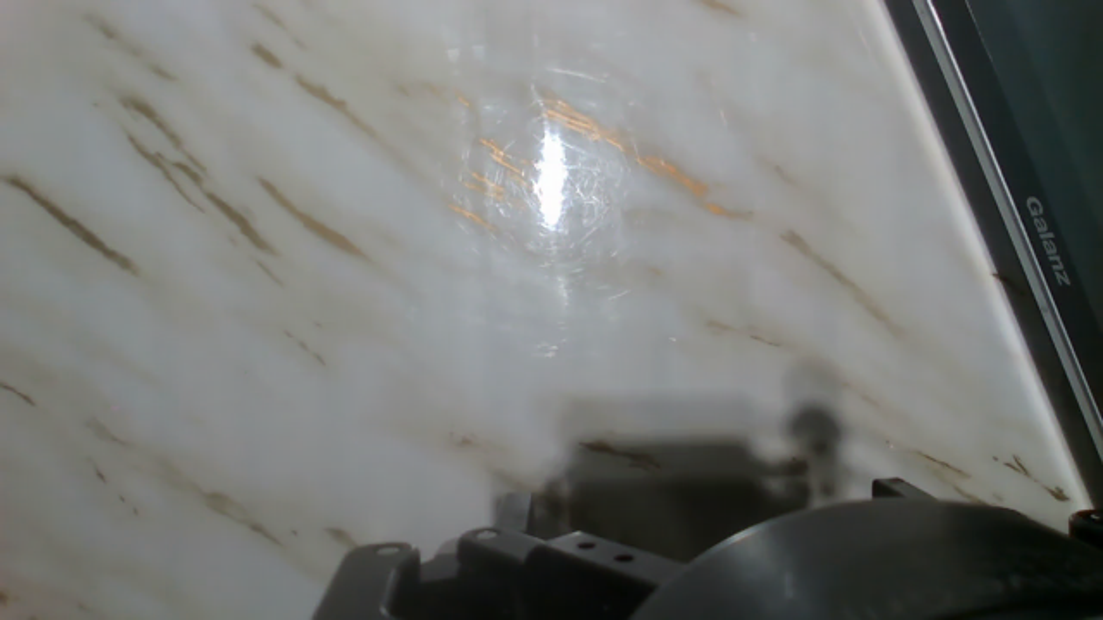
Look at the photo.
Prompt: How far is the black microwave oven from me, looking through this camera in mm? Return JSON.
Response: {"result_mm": 370}

